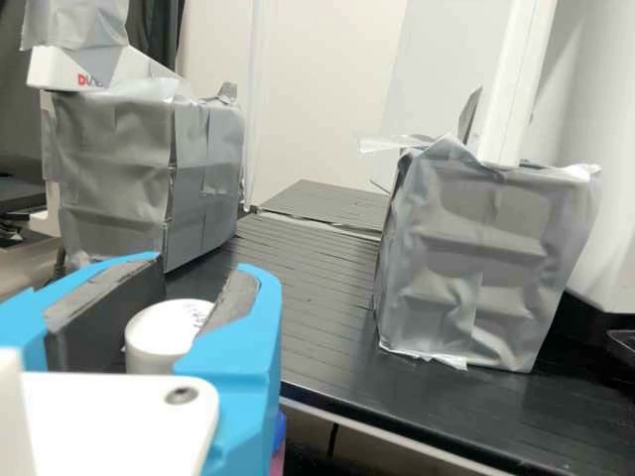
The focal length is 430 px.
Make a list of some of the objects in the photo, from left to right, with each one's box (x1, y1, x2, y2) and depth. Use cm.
- gray tape-covered box: [42, 78, 244, 271], 27.4 cm
- gray tape-covered box: [373, 136, 599, 372], 23.0 cm

